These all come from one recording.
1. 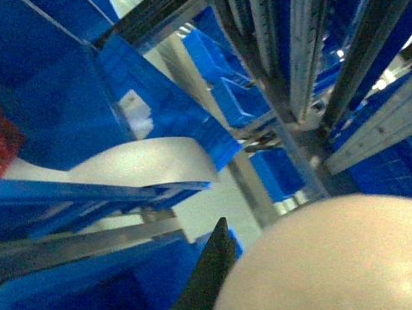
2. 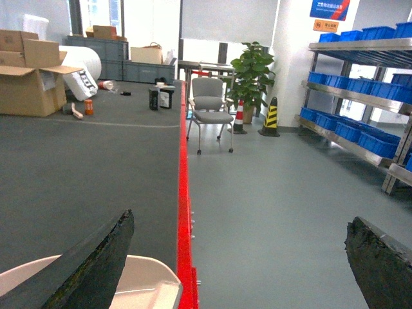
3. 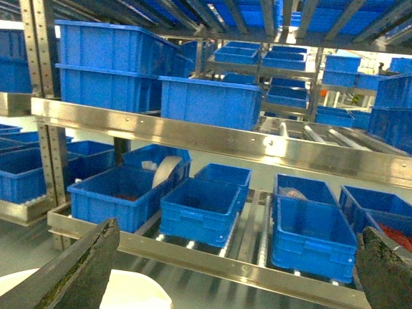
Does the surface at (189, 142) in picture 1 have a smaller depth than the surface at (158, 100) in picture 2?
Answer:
yes
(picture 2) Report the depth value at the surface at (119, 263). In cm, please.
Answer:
9.0
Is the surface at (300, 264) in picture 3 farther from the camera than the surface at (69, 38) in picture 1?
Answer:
yes
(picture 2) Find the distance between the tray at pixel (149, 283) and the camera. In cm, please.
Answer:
27.7
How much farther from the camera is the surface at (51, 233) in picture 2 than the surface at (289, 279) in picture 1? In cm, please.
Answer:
52.1
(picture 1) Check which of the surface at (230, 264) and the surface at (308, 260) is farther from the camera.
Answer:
surface at (230, 264)
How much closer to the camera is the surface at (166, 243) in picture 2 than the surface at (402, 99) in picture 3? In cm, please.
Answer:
75.6
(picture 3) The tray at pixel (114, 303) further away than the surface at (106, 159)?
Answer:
no
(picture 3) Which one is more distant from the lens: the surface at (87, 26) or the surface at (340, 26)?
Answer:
surface at (340, 26)
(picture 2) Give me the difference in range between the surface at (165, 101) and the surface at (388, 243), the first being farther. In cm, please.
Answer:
176.2
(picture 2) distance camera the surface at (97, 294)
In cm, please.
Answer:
7.7
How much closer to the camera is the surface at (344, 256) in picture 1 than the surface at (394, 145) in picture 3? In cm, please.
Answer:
109.8
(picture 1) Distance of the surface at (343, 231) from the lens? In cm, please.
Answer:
7.1
